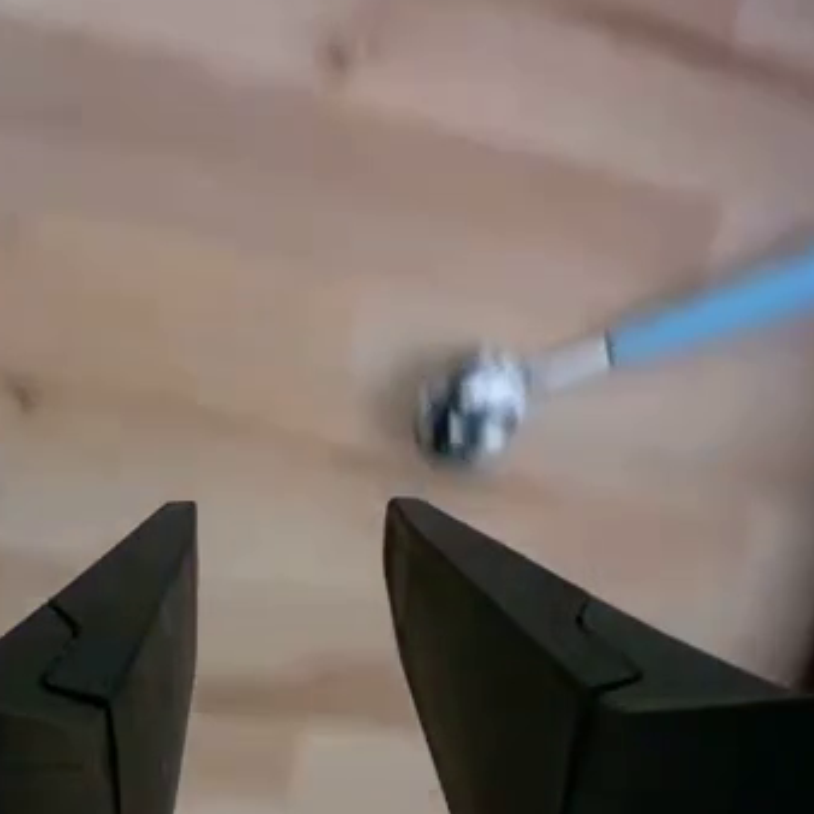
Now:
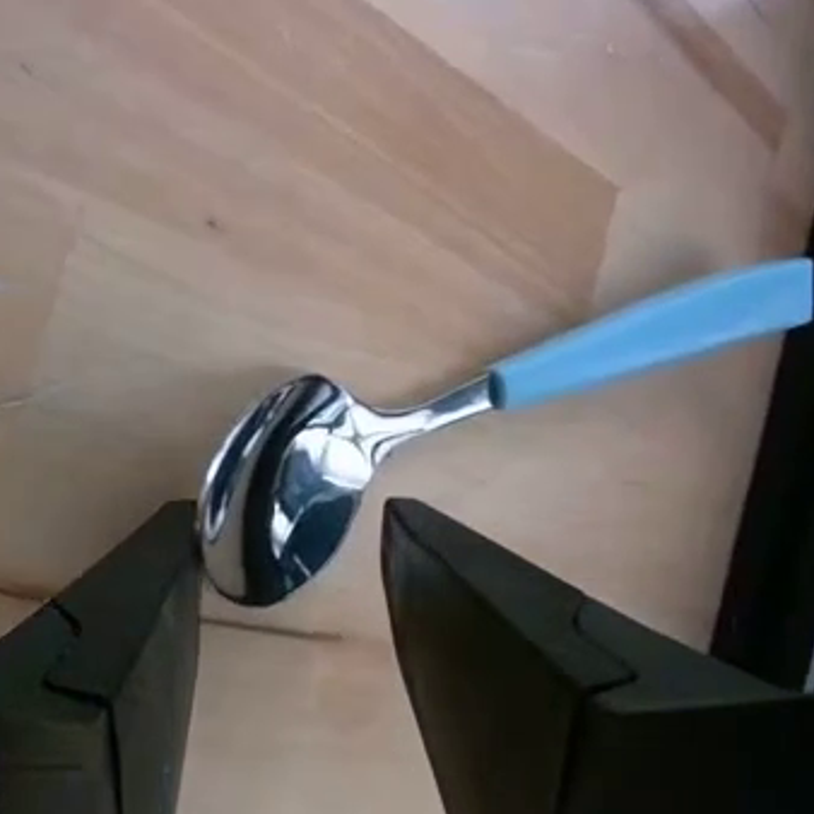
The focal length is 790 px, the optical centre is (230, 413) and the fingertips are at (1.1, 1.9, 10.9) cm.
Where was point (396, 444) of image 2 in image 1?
[544, 382]
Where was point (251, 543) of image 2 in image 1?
[445, 436]
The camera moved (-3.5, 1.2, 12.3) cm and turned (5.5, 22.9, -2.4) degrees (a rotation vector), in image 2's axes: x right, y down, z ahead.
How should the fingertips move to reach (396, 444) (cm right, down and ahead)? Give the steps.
Same point in image 1: (544, 382)
Lens distortion: small
With the camera's turn undone = (544, 382) rotated by (-5.5, -22.9, 2.4) degrees = (213, 464)
Shift in x = 213 − 396 = -183 px
Pixels from centre = 213 − 230 = -17 px
Depth = (focal length × move right − pixels from centre × move ahead) / shift = (790 × (-3.5) − (-17) × 12.3) / (-183) = (-2765 − (-209.1)) / (-183) = -2555.9 / (-183) = 14.0 cm
Right of the camera = (x − centre x) × depth / focal length = (396 − 230) × 14.0 / 790 = 2.9 cm
Down from the camera = (y − centre y) × depth / focal length = (444 − 413) × 14.0 / 790 = 0.5 cm
Offset = (right, down, depth) − fingertips = (2.9, 0.5, 14.0) − (1.1, 1.9, 10.9) = (1.8, -1.4, 3.1) cm
If I closed now, would that point be between the fingertips? no
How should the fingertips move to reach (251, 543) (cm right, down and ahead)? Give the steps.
Same point in image 1: (445, 436)
Lens distortion: small
With the camera's turn undone = (445, 436) rotated by (-5.5, -22.9, 2.4) degrees = (121, 514)
Shift in x = 121 − 251 = -130 px
Pixels from centre = 121 − 230 = -109 px
Depth = (focal length × move right − pixels from centre × move ahead) / shift = (790 × (-3.5) − (-109) × 12.3) / (-130) = (-2765 − (-1340.7)) / (-130) = -1424.3 / (-130) = 11.0 cm
Right of the camera = (x − centre x) × depth / focal length = (251 − 230) × 11.0 / 790 = 0.3 cm
Down from the camera = (y − centre y) × depth / focal length = (543 − 413) × 11.0 / 790 = 1.8 cm
Offset = (right, down, depth) − fingertips = (0.3, 1.8, 11.0) − (1.1, 1.9, 10.9) = (-0.8, -0.1, 0.1) cm
If I closed now, would that point be between the fingertips? yes
